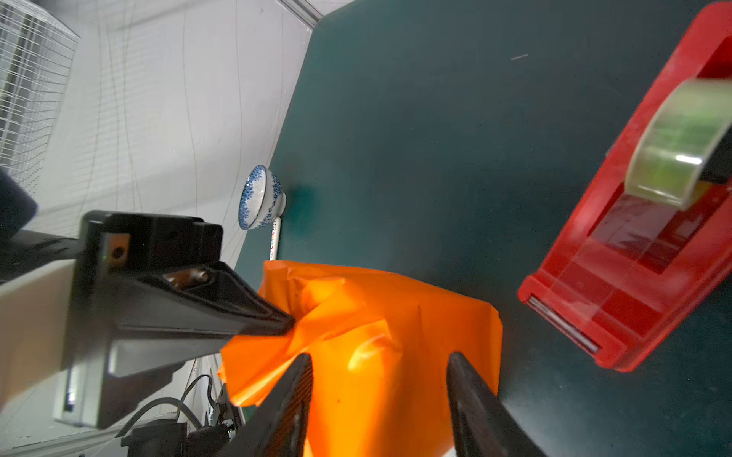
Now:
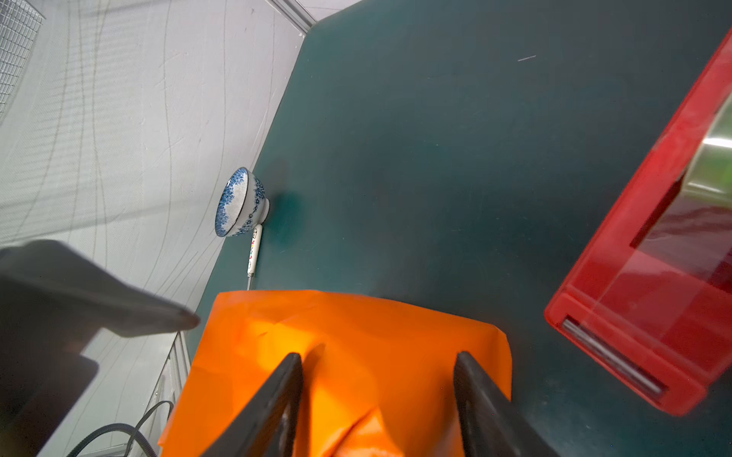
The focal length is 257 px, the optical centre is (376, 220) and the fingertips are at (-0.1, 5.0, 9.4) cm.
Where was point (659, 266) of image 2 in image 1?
[604, 251]
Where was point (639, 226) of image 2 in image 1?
[594, 219]
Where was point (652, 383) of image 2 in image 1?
[591, 344]
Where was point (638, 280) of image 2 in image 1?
[588, 263]
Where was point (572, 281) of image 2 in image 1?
[543, 264]
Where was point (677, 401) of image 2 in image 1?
[607, 357]
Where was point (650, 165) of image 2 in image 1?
[604, 168]
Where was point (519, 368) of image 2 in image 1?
[508, 339]
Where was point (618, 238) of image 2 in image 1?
[578, 228]
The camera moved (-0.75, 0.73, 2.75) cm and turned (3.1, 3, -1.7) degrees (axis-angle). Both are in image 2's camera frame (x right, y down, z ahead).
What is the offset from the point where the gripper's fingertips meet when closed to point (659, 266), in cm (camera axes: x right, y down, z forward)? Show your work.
Same point in image 1: (604, 251)
Lens distortion: small
With the camera's turn undone = (604, 251) rotated by (-3.1, -3, 1.7) degrees = (582, 270)
Parallax in x = 582 − 659 = -77 px
Pixels from centre = 582 − 376 = 206 px
Depth = (focal length × move right − pixels from centre × move ahead) / parallax = (257 × (-0.75) − 206 × 2.75) / (-77) = (-192.75 − 566.5) / (-77) = -759.25 / (-77) = 9.9 cm
Right of the camera = (x − centre x) × depth / focal length = (659 − 376) × 9.9 / 257 = 10.9 cm
Down from the camera = (y − centre y) × depth / focal length = (266 − 220) × 9.9 / 257 = 1.8 cm
Offset = (right, down, depth) − fingertips = (10.9, 1.8, 9.9) − (-0.1, 5.0, 9.4) = (11.0, -3.2, 0.5) cm
Between the fingers? no
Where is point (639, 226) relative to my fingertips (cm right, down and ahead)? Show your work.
Same point in image 1: (594, 219)
Lens distortion: small
With the camera's turn undone = (594, 219) rotated by (-3.1, -3, 1.7) degrees = (572, 239)
Parallax in x = 572 − 639 = -67 px
Pixels from centre = 572 − 376 = 196 px
Depth = (focal length × move right − pixels from centre × move ahead) / parallax = (257 × (-0.75) − 196 × 2.75) / (-67) = (-192.75 − 539) / (-67) = -731.75 / (-67) = 10.9 cm
Right of the camera = (x − centre x) × depth / focal length = (639 − 376) × 10.9 / 257 = 11.2 cm
Down from the camera = (y − centre y) × depth / focal length = (226 − 220) × 10.9 / 257 = 0.3 cm
Offset = (right, down, depth) − fingertips = (11.2, 0.3, 10.9) − (-0.1, 5.0, 9.4) = (11.3, -4.7, 1.5) cm
Between the fingers? no
